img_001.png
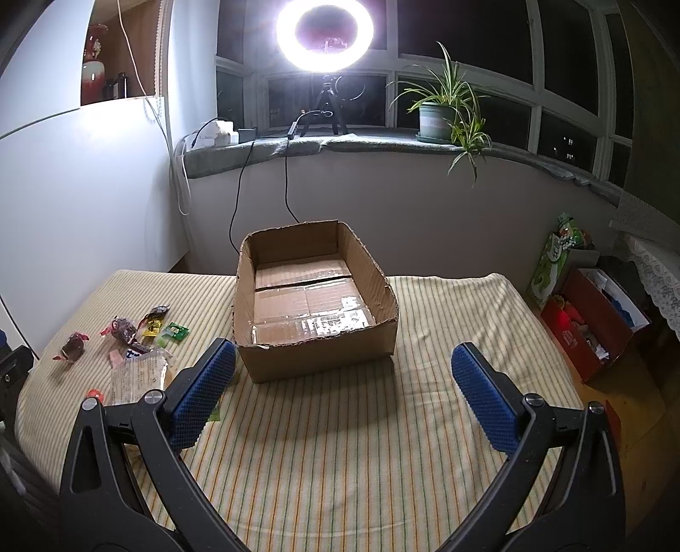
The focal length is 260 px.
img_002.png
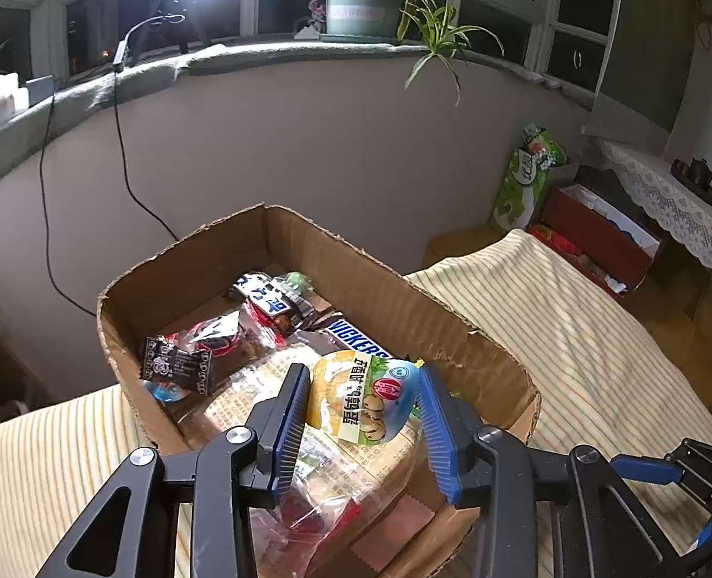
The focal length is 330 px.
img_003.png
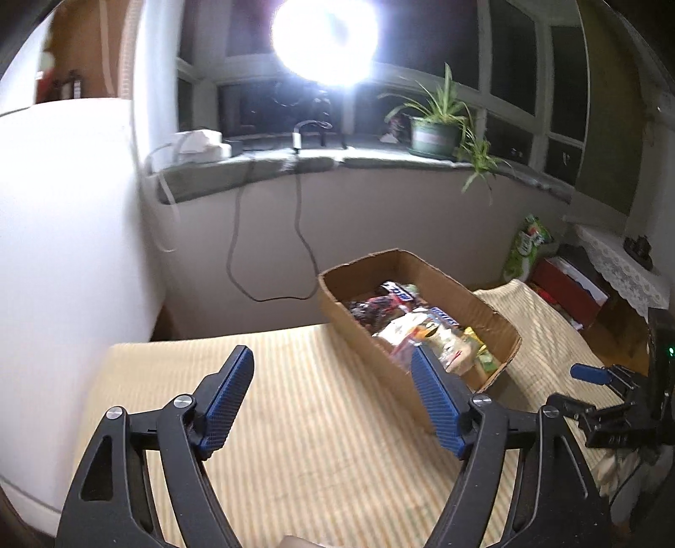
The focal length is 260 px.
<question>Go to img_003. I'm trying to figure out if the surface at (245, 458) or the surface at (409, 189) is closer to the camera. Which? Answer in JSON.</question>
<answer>{"answer": "surface at (245, 458)"}</answer>
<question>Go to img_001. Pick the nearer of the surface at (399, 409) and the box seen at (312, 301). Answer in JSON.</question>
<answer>{"answer": "surface at (399, 409)"}</answer>
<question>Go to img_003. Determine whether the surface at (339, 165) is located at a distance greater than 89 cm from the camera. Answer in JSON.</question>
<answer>{"answer": false}</answer>
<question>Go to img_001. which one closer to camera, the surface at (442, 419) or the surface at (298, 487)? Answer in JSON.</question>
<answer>{"answer": "surface at (298, 487)"}</answer>
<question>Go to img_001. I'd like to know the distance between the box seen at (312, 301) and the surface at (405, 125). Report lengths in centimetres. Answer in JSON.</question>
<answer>{"answer_cm": 117.7}</answer>
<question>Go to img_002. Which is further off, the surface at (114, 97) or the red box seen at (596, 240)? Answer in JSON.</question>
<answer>{"answer": "red box seen at (596, 240)"}</answer>
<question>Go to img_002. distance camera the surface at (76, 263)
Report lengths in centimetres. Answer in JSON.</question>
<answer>{"answer_cm": 36.9}</answer>
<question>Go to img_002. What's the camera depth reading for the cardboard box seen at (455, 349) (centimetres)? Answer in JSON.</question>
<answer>{"answer_cm": 20.0}</answer>
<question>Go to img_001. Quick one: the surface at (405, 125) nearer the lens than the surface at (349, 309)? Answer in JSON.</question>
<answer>{"answer": false}</answer>
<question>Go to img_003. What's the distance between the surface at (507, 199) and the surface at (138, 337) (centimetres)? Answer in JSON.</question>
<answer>{"answer_cm": 109.5}</answer>
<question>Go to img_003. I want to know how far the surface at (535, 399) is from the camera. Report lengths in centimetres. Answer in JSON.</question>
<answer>{"answer_cm": 23.9}</answer>
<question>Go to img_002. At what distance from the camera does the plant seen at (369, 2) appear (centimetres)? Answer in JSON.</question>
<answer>{"answer_cm": 38.8}</answer>
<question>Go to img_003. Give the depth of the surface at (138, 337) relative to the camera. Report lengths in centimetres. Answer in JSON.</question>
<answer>{"answer_cm": 42.5}</answer>
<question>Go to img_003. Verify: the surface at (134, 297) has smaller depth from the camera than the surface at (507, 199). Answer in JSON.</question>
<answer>{"answer": true}</answer>
